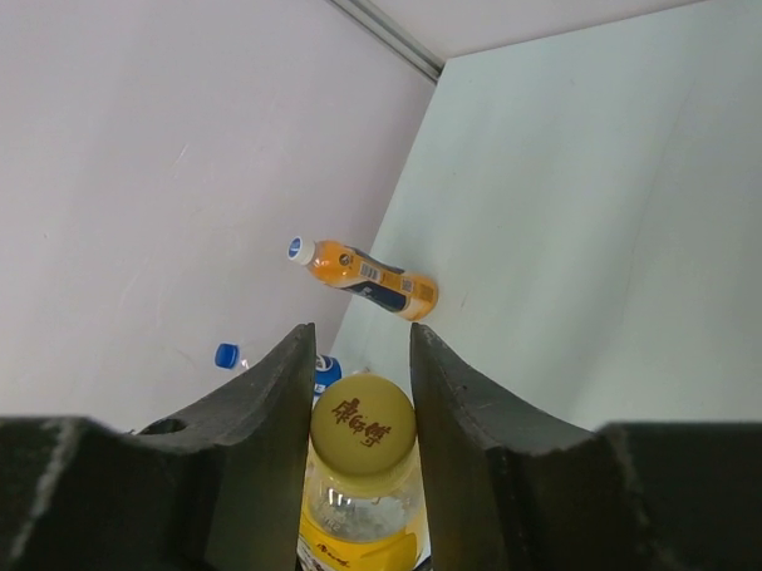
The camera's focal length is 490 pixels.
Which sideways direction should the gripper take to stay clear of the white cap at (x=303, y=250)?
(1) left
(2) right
(2)
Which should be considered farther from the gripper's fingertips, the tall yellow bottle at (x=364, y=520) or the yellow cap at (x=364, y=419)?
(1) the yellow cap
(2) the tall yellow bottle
(2)
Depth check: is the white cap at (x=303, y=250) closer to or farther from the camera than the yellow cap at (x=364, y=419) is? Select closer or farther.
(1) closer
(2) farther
(2)
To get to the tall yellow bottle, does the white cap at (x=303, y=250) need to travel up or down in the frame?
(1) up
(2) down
(2)
